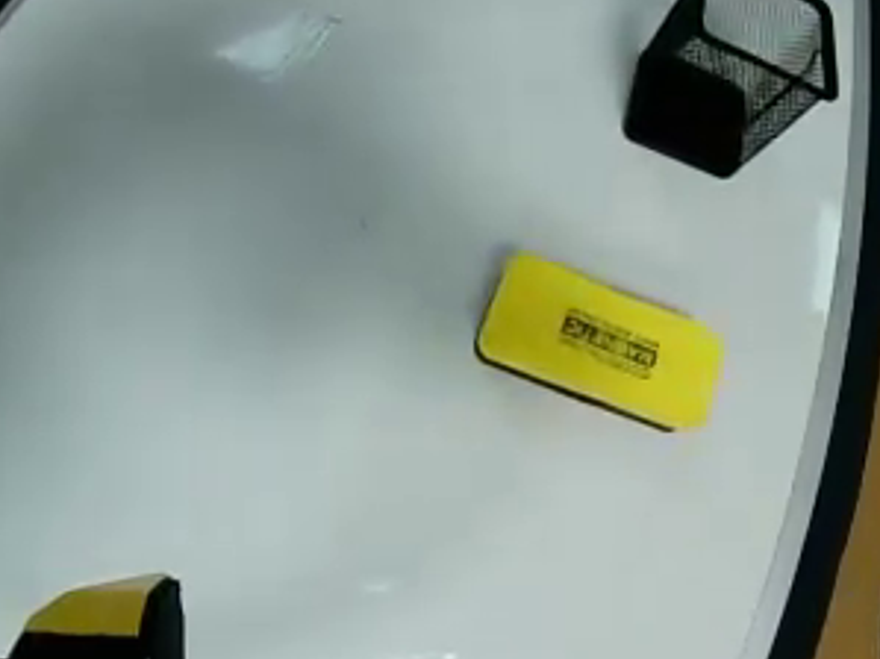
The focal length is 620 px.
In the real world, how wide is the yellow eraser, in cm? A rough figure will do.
approximately 5 cm
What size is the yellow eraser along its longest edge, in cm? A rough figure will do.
approximately 11 cm
